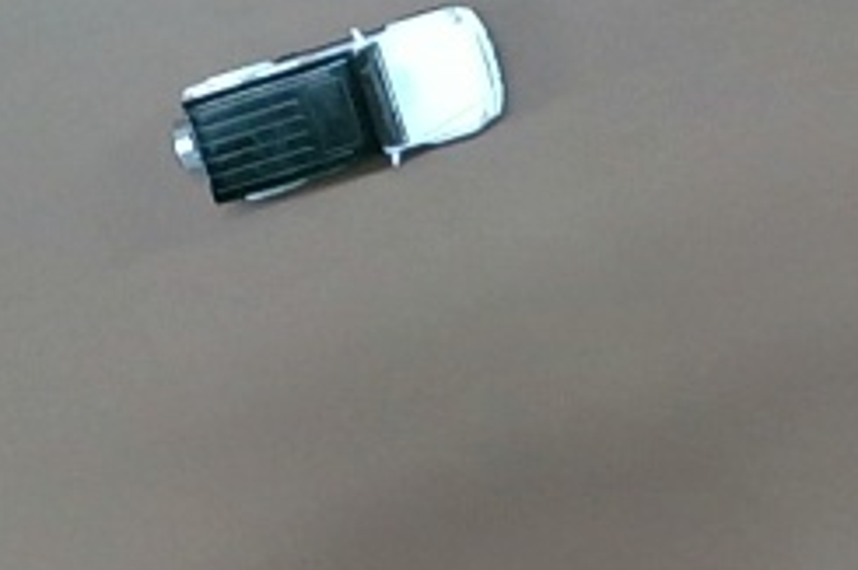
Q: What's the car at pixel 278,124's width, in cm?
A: around 4.9 centimeters
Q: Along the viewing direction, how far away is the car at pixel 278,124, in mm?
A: around 538 millimeters
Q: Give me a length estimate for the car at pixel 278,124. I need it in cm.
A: around 13.4 centimeters
